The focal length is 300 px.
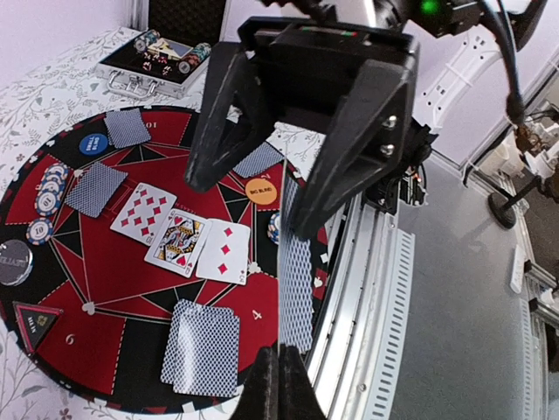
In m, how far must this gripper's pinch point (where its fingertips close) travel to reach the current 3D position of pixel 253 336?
0.245

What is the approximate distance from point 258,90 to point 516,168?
103.0cm

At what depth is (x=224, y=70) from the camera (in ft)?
0.444

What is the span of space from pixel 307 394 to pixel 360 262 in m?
0.382

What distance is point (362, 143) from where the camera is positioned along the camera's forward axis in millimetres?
115

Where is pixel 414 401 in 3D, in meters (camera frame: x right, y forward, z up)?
(0.184, 0.312, -0.260)

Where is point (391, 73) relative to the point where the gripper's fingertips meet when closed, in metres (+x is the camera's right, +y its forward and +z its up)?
(0.046, 0.014, 0.106)

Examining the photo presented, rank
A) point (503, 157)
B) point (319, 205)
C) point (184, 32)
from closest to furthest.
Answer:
point (319, 205)
point (184, 32)
point (503, 157)

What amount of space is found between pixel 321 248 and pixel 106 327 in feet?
0.981

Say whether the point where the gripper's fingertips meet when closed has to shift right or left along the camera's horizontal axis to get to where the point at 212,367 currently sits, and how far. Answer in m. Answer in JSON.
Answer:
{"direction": "left", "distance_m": 0.066}

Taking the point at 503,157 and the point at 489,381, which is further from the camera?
the point at 503,157

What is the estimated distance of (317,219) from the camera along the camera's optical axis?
12.4cm

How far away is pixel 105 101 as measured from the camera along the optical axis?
470mm

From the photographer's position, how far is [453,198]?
607mm

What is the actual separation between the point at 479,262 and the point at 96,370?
0.662m

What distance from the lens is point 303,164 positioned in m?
0.515

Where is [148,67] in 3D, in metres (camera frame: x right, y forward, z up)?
(-0.271, 0.544, 0.292)

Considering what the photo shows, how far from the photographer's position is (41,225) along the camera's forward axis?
304mm

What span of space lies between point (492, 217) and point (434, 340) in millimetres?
431

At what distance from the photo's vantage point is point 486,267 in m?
0.509

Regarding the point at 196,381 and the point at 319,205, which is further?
the point at 196,381

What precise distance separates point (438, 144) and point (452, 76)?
35.4cm

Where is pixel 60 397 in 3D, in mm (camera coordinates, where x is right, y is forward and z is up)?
(-226, 209, -199)

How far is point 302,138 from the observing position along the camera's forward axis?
559 millimetres

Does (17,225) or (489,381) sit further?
(489,381)

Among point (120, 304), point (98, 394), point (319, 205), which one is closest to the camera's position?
point (319, 205)

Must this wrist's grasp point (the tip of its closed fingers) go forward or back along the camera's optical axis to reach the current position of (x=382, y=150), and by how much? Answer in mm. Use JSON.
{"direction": "forward", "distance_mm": 48}
